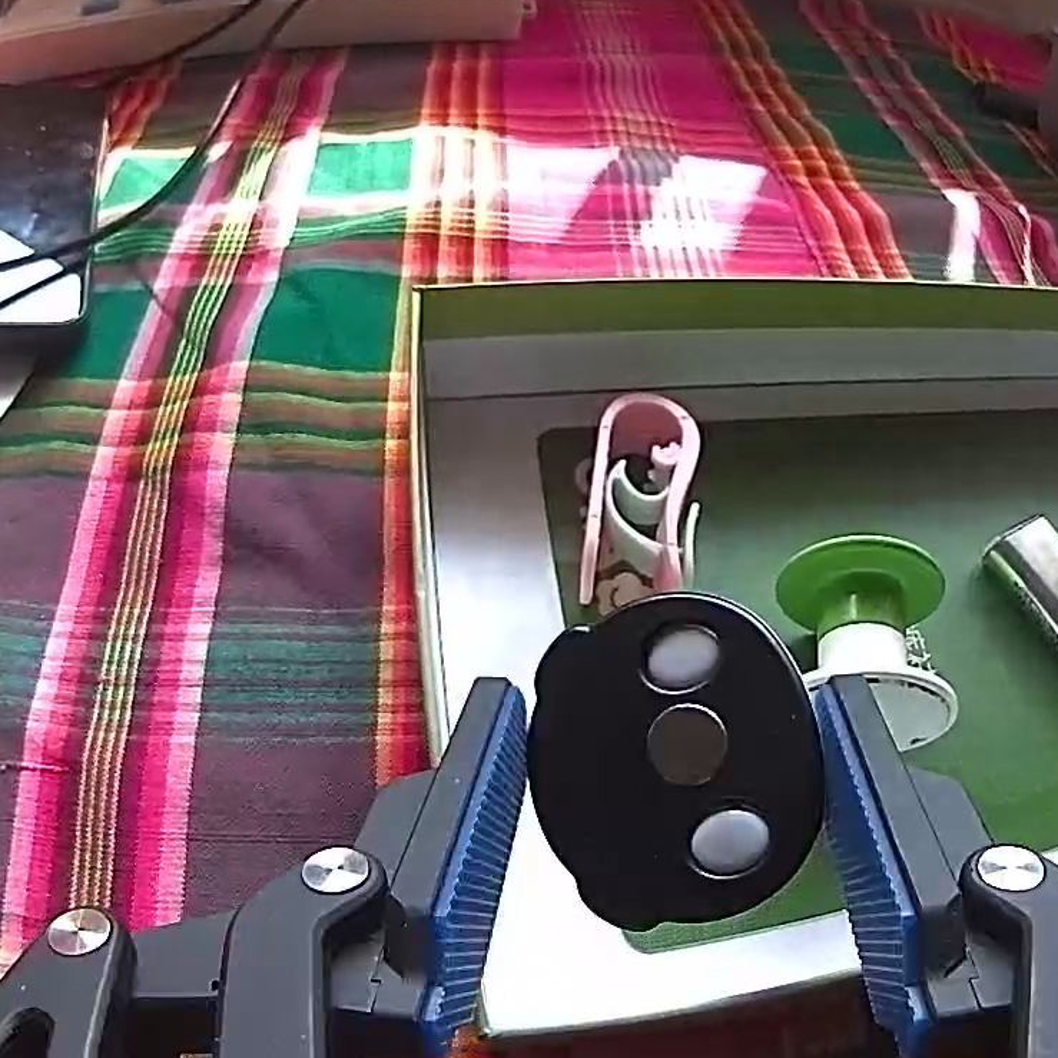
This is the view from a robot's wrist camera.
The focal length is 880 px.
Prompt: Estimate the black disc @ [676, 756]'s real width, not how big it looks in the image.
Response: 39 millimetres

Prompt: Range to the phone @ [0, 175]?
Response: 215 millimetres

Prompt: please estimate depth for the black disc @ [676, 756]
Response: 111 millimetres

